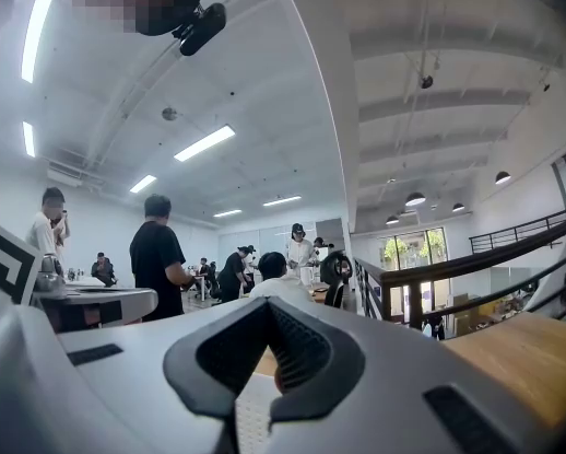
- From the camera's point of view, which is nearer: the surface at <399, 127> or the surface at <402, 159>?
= surface at <399, 127>
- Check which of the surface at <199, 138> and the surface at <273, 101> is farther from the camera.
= surface at <199, 138>
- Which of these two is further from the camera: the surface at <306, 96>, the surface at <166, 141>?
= surface at <166, 141>
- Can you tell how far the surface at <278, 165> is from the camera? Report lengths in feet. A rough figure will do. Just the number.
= 14
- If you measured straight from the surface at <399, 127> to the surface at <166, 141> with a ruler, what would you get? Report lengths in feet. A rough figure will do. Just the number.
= 17
